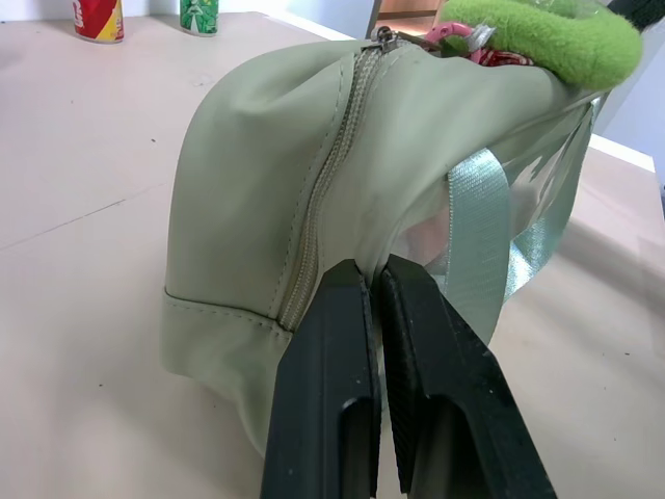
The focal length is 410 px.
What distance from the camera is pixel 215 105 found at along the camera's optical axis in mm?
120

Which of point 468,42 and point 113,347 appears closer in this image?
point 468,42

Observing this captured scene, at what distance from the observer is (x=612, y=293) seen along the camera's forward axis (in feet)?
1.092

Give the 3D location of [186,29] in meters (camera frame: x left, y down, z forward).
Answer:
(0.216, -0.331, 0.602)

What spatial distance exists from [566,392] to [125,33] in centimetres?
63.6

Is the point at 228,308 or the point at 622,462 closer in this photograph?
the point at 228,308

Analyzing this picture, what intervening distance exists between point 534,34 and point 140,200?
0.257m

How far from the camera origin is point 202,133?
123 millimetres

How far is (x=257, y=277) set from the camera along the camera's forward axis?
0.133 metres

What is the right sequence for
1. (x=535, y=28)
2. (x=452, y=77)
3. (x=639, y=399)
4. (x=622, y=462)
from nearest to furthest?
(x=452, y=77)
(x=535, y=28)
(x=622, y=462)
(x=639, y=399)

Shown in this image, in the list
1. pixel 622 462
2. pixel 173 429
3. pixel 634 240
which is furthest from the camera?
pixel 634 240

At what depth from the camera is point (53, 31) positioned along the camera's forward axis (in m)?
0.489

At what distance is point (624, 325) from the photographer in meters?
0.303

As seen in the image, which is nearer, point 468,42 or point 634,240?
point 468,42

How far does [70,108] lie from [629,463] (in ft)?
1.581

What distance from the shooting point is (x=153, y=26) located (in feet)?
1.936

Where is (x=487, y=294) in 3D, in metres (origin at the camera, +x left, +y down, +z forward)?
(-0.049, 0.014, 0.128)

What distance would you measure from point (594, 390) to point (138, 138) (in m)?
0.387

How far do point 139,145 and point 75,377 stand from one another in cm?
22.1

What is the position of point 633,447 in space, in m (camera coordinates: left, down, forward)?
(-0.165, 0.108, 0.220)

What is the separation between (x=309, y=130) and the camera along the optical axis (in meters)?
0.111

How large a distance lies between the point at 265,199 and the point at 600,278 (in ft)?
1.118

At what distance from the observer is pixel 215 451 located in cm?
17.3
